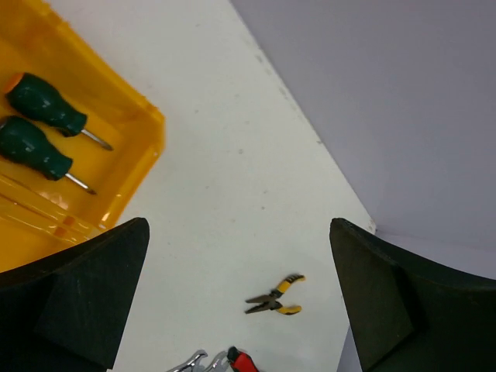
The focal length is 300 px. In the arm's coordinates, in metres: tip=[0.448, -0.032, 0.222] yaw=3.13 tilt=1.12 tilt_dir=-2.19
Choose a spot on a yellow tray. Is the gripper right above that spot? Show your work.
Yellow tray: pixel (40, 46)
Going straight down, the gripper lands at: (76, 200)
Gap right in the picture ~ -0.037 m
Gap up in the picture ~ 0.120 m
Picture right, in the arm's axes = (cos(yaw), sin(yaw)) = (cos(3.13), sin(3.13)) = (-1.000, 0.012)
Picture up, in the arm's axes = (-sin(yaw), cos(yaw)) = (-0.012, -1.000)
Move = gap right * picture right + gap up * picture up = -0.037 * (-1.000, 0.012) + 0.120 * (-0.012, -1.000) = (0.036, -0.120) m
Goal = tip + move = (0.448, -0.032) + (0.036, -0.120) = (0.484, -0.152) m
Distance to move = sqrt(0.036**2 + (-0.120)**2) = 0.125 m
Lined up (within 0.02 m)? 0.125 >= 0.02, so no
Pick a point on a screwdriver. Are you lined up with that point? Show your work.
Screwdriver: pixel (35, 98)
Going straight down, the gripper lands at: (76, 200)
Gap right in the picture ~ -0.038 m
Gap up in the picture ~ 0.084 m
Picture right, in the arm's axes = (cos(yaw), sin(yaw)) = (cos(3.13), sin(3.13)) = (-1.000, 0.012)
Picture up, in the arm's axes = (-sin(yaw), cos(yaw)) = (-0.012, -1.000)
Move = gap right * picture right + gap up * picture up = -0.038 * (-1.000, 0.012) + 0.084 * (-0.012, -1.000) = (0.037, -0.084) m
Goal = tip + move = (0.448, -0.032) + (0.037, -0.084) = (0.485, -0.116) m
Distance to move = sqrt(0.037**2 + (-0.084)**2) = 0.092 m
Lined up (within 0.02 m)? 0.092 >= 0.02, so no
